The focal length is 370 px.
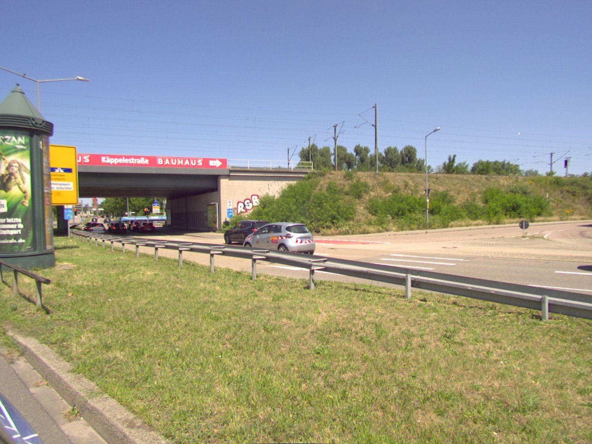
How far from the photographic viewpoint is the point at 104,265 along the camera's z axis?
1171 cm

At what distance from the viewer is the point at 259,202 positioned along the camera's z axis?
127ft

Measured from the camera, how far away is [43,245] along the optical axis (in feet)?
35.8

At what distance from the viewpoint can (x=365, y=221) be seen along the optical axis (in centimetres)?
3388

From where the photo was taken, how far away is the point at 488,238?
1005 inches

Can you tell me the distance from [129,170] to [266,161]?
1404 cm

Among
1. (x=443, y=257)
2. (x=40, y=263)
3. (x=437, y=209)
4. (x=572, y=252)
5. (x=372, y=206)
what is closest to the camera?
(x=40, y=263)

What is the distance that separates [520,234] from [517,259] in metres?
15.9

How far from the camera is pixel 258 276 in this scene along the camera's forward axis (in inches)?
366

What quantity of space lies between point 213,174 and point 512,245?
93.1 feet

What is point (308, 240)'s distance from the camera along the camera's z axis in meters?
15.3

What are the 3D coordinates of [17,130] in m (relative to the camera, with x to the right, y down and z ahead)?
(-7.89, -2.53, 10.37)

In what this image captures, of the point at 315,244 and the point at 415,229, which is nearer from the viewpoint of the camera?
the point at 315,244

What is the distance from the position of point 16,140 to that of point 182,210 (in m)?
45.1

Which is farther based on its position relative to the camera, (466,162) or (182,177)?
(466,162)

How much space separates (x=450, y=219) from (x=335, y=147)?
23.2 metres

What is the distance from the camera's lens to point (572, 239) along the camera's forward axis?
77.3ft

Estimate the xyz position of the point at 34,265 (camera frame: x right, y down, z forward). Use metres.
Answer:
(-7.59, 1.22, 10.65)

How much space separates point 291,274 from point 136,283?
4193mm

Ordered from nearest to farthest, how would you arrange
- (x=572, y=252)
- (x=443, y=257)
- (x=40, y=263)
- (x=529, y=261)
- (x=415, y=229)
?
(x=40, y=263)
(x=529, y=261)
(x=443, y=257)
(x=572, y=252)
(x=415, y=229)

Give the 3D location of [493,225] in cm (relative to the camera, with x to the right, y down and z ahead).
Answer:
(1936, 36, 3645)

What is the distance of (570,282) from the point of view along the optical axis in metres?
9.04

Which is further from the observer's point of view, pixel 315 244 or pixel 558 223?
pixel 558 223
